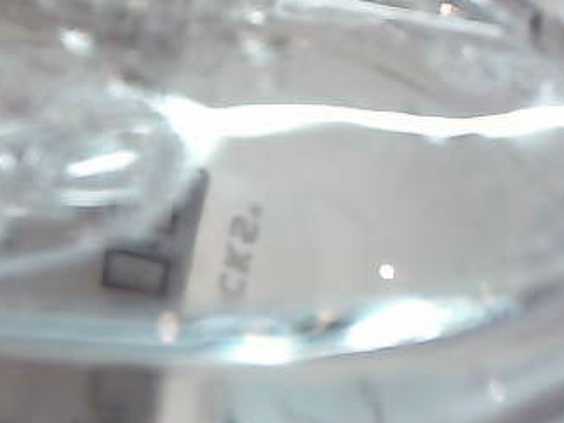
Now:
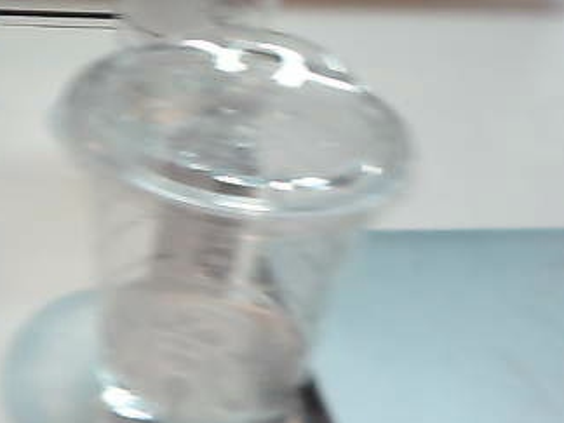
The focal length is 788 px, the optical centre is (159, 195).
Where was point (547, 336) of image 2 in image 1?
out of view
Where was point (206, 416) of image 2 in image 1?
out of view
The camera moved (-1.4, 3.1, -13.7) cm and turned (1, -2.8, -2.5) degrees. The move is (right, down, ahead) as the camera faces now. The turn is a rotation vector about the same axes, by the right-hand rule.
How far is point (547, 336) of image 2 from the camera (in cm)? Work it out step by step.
Match in image 1: out of view, so can't triangulate
Depth: about 31.1 cm
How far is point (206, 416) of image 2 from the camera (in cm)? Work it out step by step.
Match in image 1: out of view, so can't triangulate
Depth: about 23.3 cm
